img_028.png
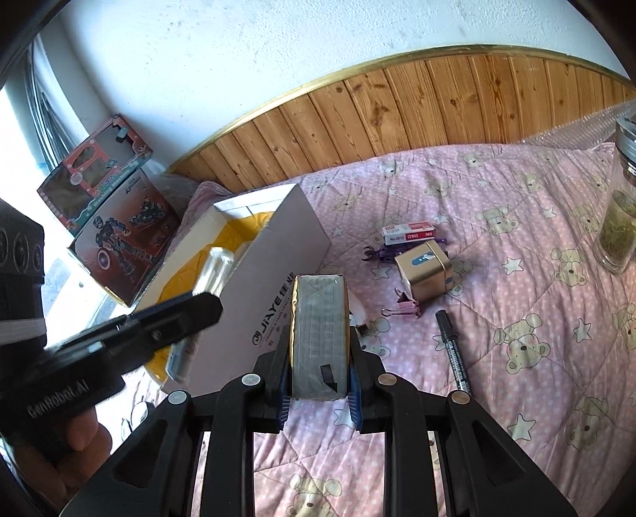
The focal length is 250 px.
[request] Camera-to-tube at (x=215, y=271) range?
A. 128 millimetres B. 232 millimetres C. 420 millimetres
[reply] A
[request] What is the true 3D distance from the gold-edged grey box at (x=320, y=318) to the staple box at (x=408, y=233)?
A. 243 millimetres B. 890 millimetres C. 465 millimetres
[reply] A
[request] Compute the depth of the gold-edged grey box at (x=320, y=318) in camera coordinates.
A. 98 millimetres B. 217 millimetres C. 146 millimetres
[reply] A
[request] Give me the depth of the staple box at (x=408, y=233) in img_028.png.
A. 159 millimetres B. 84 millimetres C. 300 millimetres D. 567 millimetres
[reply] C
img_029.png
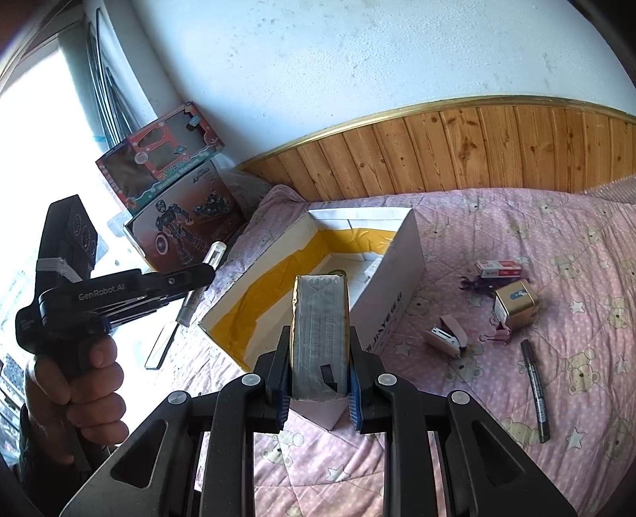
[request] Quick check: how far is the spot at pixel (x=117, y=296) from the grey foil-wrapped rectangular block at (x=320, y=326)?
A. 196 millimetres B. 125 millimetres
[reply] B
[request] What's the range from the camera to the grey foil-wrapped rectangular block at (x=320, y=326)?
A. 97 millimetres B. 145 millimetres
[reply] A
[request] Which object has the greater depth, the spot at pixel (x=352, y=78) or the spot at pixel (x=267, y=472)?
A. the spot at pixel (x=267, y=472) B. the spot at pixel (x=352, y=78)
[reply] B
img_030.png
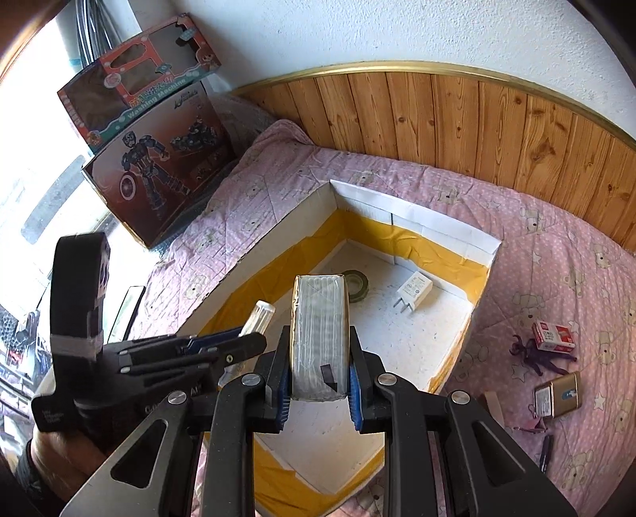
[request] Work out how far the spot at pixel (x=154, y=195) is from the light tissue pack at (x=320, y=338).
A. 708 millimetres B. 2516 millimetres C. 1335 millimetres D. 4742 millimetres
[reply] A
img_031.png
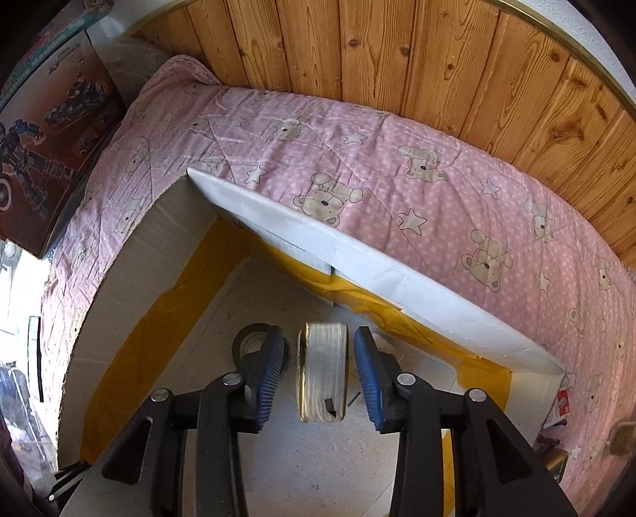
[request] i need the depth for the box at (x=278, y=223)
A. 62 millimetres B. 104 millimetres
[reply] B
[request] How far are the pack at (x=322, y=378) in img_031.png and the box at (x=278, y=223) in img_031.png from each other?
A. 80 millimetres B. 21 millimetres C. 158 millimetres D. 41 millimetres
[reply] A
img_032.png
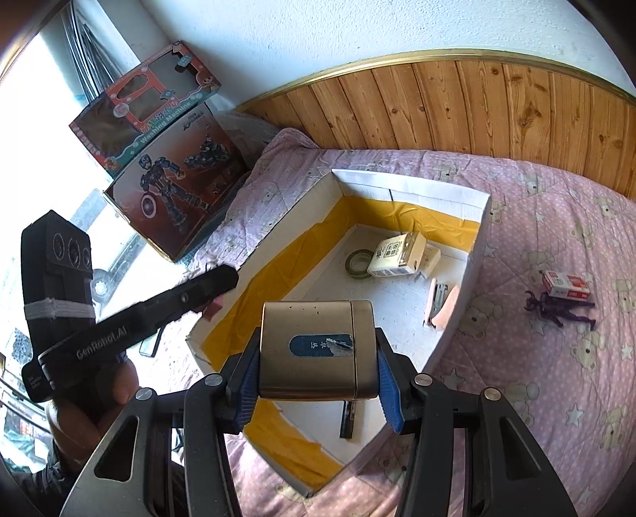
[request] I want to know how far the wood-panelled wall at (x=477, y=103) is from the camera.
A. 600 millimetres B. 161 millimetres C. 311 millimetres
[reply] C
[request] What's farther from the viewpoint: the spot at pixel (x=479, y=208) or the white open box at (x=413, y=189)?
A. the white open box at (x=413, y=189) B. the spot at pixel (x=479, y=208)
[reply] A
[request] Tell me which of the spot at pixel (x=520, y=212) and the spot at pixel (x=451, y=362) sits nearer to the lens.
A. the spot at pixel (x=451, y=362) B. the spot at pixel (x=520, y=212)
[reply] A
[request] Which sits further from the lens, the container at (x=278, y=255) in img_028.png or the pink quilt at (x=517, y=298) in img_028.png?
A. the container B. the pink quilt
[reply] A
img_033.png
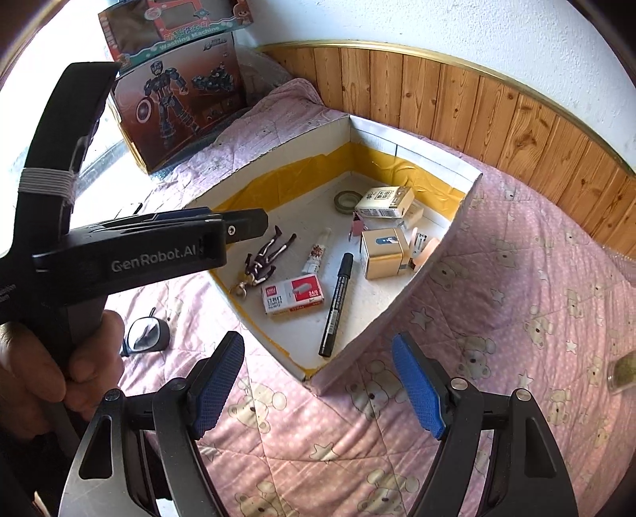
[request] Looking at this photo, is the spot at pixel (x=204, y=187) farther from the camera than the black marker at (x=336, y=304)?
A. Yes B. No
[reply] A
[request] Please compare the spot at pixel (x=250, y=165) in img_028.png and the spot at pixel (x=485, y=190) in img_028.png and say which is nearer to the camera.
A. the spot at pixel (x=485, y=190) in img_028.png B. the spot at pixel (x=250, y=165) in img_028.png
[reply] A
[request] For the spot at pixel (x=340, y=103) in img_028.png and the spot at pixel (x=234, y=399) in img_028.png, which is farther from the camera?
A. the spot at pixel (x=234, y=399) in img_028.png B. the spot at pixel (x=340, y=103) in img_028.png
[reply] B
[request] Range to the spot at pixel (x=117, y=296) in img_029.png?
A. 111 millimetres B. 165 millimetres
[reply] A
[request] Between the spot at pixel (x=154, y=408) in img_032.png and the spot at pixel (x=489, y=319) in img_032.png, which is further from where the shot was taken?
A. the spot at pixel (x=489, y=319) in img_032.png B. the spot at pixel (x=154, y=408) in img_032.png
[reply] A
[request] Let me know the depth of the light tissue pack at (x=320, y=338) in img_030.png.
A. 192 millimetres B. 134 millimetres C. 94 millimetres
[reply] C
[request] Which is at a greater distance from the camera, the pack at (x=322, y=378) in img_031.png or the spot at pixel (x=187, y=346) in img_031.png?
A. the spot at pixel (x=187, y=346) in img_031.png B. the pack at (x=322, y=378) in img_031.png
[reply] A
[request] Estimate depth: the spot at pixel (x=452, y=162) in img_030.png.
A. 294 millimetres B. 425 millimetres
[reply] B
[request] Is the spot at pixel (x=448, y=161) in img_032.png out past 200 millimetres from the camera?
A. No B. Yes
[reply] B
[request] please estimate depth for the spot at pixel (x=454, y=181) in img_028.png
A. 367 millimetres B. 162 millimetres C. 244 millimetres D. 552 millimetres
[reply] A
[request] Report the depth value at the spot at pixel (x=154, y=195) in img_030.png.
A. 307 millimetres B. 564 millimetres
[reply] B
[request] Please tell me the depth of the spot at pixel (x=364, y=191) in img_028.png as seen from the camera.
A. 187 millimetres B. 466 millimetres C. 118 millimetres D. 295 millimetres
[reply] B
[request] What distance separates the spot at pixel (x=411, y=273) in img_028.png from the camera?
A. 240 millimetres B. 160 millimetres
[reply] A
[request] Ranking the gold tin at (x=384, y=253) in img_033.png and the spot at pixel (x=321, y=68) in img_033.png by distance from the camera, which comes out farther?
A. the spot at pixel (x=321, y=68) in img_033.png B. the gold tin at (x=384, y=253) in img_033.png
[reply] A
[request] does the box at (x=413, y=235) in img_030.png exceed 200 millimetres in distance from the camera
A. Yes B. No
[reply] A
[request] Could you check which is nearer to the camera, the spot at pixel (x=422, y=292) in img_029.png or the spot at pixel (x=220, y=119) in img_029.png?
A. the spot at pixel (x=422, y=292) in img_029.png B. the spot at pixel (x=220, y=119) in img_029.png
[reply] A
